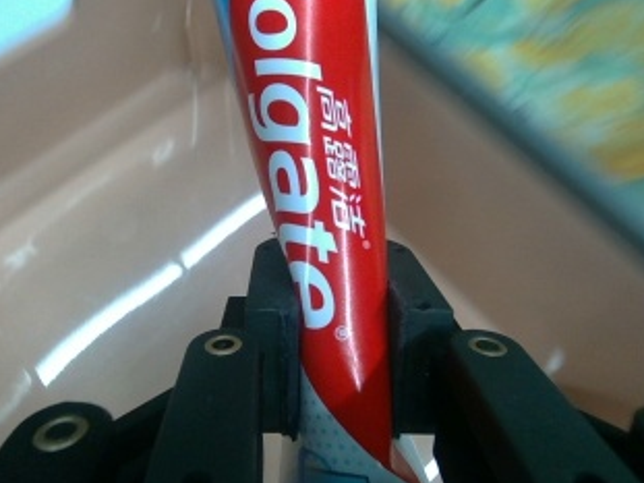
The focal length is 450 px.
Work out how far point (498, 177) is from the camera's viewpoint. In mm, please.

Approx. 140 millimeters.

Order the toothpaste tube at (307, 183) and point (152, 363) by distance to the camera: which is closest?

The toothpaste tube at (307, 183).

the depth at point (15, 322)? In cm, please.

Approx. 17.4 centimeters.

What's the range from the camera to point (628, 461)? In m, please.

Approx. 0.061 meters.

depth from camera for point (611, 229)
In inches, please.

Approx. 4.9 inches.

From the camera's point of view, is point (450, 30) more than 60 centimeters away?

No.

